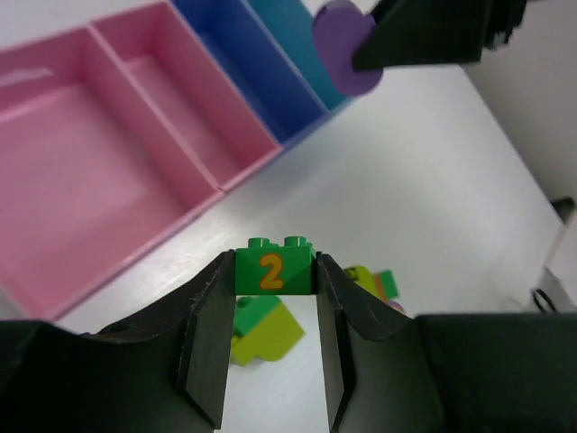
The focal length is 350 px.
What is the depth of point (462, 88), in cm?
63.7
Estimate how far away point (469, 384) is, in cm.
3.0
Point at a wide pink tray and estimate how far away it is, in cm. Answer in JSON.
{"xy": [127, 131], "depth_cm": 32.8}
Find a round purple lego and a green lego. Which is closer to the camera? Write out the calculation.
Round purple lego: pixel (341, 27), depth ≈ 23.4 cm
Green lego: pixel (269, 268), depth ≈ 14.1 cm
Comparison: 14.1 < 23.4
Closer: green lego
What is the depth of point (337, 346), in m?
0.077
